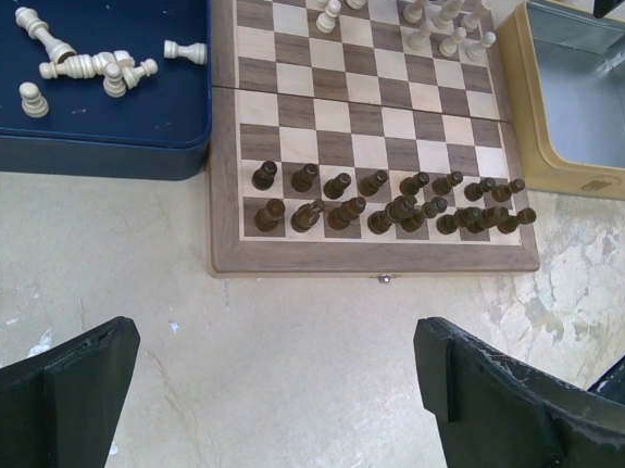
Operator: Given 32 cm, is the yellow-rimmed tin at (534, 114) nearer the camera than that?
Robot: no
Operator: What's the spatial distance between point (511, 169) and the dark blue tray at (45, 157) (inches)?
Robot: 15.1 in
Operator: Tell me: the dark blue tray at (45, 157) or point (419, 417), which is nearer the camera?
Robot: the dark blue tray at (45, 157)
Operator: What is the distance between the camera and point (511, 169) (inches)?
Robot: 17.2 in
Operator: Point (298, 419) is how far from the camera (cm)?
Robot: 33.5 cm
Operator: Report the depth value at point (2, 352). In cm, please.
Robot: 28.6 cm
